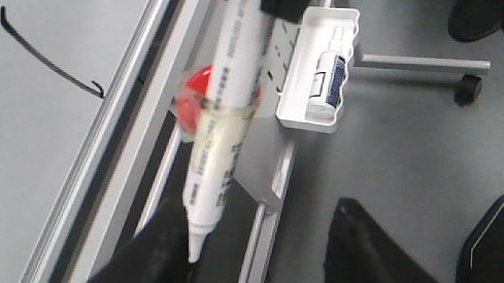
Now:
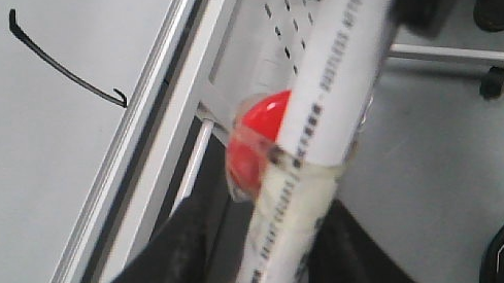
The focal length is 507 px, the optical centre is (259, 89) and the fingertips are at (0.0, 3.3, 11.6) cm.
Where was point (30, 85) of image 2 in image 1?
[17, 73]
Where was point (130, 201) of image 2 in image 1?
[105, 192]
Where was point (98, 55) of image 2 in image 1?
[79, 51]
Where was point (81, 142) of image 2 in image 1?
[62, 127]
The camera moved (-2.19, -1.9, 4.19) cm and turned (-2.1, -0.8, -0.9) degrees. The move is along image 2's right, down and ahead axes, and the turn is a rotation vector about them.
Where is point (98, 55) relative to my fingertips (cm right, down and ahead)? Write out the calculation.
Match in image 1: (79, 51)
Lens distortion: small
Corrected for the turn = (79, 51) rotated by (2.1, 0.8, 0.9) degrees = (87, 30)
Parallax in y = 30 - 55 = -25 px
Pixels from centre = 30 - 89 = -59 px
Depth = (focal length * move down - pixels from centre * move ahead) / parallax = (507 * (-1.9) - (-59) * 4.19) / (-25) = (-963.3 - (-247.21)) / (-25) = -716.09 / (-25) = 28.6 cm
Right of the camera = (x - centre x) * depth / focal length = (98 - 259) * 28.6 / 507 = -9.1 cm
Down from the camera = (y - centre y) * depth / focal length = (55 - 89) * 28.6 / 507 = -1.9 cm
From the fingertips = (right, down, depth) - fingertips = (-9.1, -1.9, 28.6) - (0.0, 3.3, 11.6) = (-9.1, -5.2, 17.0) cm
Would closing now pinch that exact spot? no
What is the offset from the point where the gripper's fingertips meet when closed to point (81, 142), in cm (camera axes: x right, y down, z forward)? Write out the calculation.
Match in image 1: (62, 127)
Lens distortion: small
Corrected for the turn = (62, 127) rotated by (2.1, 0.8, 0.9) degrees = (70, 105)
Parallax in y = 105 - 142 = -37 px
Pixels from centre = 105 - 89 = 16 px
Depth = (focal length * move down - pixels from centre * move ahead) / parallax = (507 * (-1.9) - 16 * 4.19) / (-37) = (-963.3 - 67.04) / (-37) = -1030.34 / (-37) = 27.8 cm
Right of the camera = (x - centre x) * depth / focal length = (81 - 259) * 27.8 / 507 = -9.8 cm
Down from the camera = (y - centre y) * depth / focal length = (142 - 89) * 27.8 / 507 = 2.9 cm
From the fingertips = (right, down, depth) - fingertips = (-9.8, 2.9, 27.8) - (0.0, 3.3, 11.6) = (-9.8, -0.4, 16.2) cm
Would closing now pinch that exact spot? no
